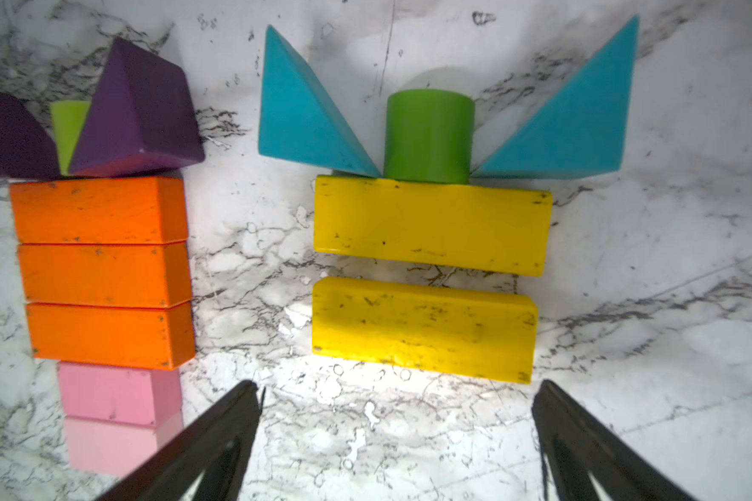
How far ahead of your fingertips is the green stub at pixel (428, 137), counting only the way the gripper faces in cm? Number only.
4.6
How far ahead of your fingertips is the yellow bar, counting only the way the gripper faces in cm? Number only.
3.7
How far ahead of your fingertips is the lime stub at pixel (69, 122), counting only the way the gripper faces in cm? Number only.
7.1
Q: in the gripper frame, how should the end effector translate to align with the green stub at pixel (428, 137) in cm? Number only. Count right and up as positive.
(1.0, 7.2)
Right or left: which way to slide the gripper toward the lime stub at pixel (69, 122)?
left
Move the end effector until it points at the yellow bar — how far in each direction, sideways and vertical in cm? Number only. Count right and up as positive.
(1.2, 4.4)
